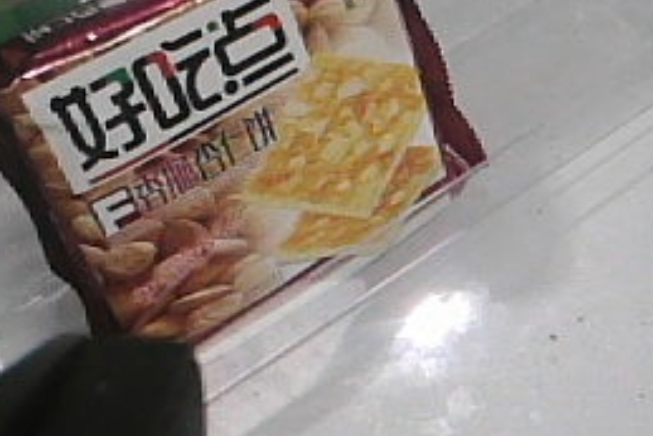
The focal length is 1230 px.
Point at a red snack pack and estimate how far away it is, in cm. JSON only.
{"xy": [240, 117], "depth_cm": 37.0}
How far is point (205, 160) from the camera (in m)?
0.368
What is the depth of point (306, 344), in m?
0.420
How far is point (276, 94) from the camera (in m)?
0.374
